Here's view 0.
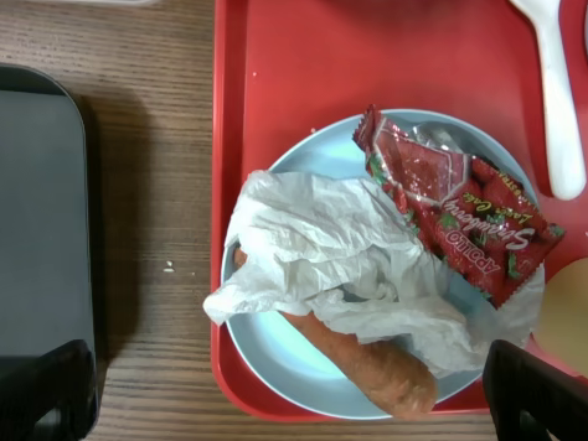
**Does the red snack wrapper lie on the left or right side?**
Right

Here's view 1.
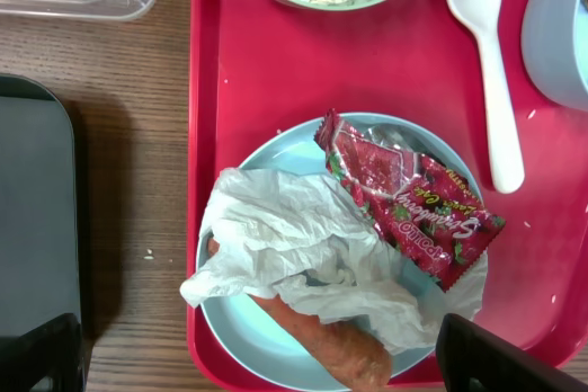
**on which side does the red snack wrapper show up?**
Right

